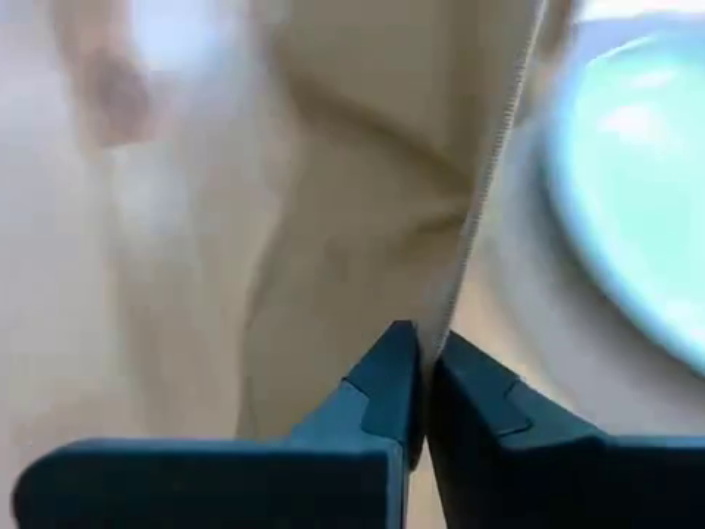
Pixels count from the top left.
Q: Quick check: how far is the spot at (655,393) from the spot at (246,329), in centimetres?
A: 22.0 centimetres or so.
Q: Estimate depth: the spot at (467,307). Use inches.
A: I'd say 10.3 inches.
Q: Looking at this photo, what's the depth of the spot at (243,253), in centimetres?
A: 25.6 centimetres, roughly.
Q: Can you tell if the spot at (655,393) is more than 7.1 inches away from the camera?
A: yes
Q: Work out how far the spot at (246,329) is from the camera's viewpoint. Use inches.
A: I'd say 9.5 inches.
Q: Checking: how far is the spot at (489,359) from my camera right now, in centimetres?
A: Looks like 8.2 centimetres.
